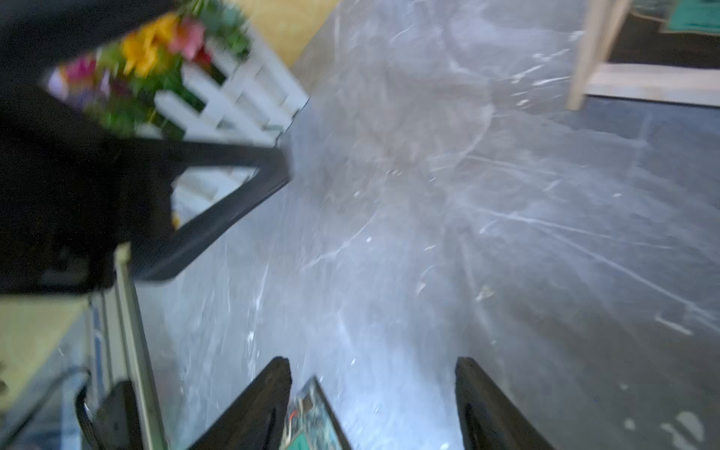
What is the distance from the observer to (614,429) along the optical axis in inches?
4.78

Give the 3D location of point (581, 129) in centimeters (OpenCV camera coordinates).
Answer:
(15.1, -6.4, 17.9)

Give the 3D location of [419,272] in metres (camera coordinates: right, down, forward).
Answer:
(0.040, 0.033, 0.193)

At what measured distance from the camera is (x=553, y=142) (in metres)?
0.184

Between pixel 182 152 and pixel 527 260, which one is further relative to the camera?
pixel 527 260

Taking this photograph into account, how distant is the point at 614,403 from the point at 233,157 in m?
0.216

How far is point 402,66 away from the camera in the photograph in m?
0.292

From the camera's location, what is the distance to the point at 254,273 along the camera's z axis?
276mm

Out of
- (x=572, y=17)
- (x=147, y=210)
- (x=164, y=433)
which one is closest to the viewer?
(x=147, y=210)

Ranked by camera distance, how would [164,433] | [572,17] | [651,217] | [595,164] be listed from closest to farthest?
1. [651,217]
2. [595,164]
3. [572,17]
4. [164,433]

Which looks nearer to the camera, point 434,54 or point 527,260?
point 527,260

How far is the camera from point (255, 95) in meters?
0.306

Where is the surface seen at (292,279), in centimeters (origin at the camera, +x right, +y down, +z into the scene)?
(-7.4, 4.9, 24.8)

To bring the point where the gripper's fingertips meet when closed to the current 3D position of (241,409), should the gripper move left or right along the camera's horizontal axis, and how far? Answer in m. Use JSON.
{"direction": "left", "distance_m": 0.035}

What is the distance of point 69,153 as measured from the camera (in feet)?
0.317

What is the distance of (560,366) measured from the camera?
0.138m

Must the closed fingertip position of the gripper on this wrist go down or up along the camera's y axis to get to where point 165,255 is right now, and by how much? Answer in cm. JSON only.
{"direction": "up", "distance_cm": 3.9}

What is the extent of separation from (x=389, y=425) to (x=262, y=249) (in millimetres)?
203

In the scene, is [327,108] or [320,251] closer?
[320,251]

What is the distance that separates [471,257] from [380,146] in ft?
0.456

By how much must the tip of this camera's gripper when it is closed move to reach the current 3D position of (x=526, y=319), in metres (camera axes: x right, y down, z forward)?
(0.095, 0.002, 0.058)

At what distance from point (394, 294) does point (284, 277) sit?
0.389 feet

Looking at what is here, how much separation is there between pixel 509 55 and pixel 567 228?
162 millimetres

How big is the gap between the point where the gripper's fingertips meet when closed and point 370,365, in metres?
0.099

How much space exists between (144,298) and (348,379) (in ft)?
1.155

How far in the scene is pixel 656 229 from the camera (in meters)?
0.141

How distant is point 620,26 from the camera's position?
167 mm
